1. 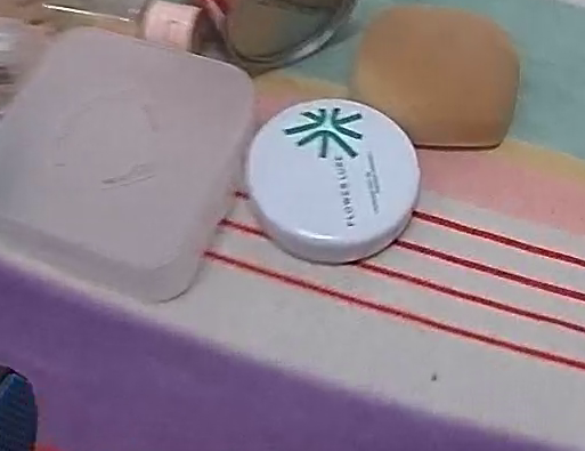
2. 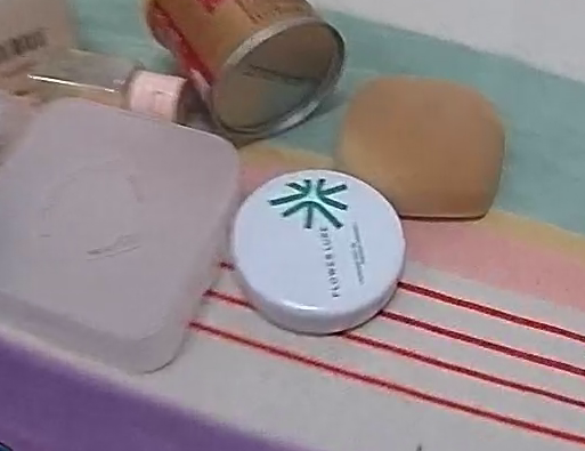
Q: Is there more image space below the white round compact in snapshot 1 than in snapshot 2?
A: Yes.
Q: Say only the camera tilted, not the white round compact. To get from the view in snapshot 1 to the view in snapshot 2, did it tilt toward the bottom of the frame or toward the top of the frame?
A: Toward the top of the frame.
